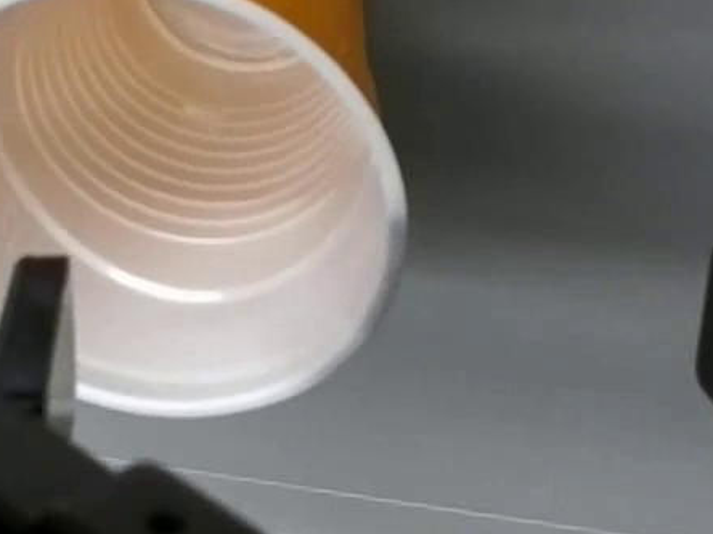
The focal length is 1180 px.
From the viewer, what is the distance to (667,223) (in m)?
0.338

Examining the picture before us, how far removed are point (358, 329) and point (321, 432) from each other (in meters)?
0.196

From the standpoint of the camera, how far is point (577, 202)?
0.337 m

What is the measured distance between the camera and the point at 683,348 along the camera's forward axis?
36.2 cm

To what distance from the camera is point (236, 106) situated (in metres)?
0.287

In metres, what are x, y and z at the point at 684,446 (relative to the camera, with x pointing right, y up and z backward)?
(0.097, -0.053, -0.382)

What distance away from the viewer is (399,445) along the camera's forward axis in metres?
0.394

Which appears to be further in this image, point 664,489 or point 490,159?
point 664,489

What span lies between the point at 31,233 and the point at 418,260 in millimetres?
145

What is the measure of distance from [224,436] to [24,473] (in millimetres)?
298

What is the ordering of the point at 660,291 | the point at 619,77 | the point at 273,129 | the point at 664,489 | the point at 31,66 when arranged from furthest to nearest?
the point at 664,489 > the point at 660,291 > the point at 619,77 > the point at 273,129 > the point at 31,66

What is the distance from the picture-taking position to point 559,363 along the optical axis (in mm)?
369

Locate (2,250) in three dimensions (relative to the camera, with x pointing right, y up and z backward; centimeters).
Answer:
(-7.0, 0.3, -22.6)

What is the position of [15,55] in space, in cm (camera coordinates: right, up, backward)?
(-6.6, 4.1, -22.1)

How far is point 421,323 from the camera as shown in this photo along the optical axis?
365mm

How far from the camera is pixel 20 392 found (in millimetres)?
122

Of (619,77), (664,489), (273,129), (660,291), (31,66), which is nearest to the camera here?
(31,66)

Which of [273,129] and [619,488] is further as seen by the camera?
[619,488]

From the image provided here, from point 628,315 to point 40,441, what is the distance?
0.268 metres

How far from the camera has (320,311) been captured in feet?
0.715

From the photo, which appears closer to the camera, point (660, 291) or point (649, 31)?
point (649, 31)

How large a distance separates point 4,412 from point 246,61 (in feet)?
0.636
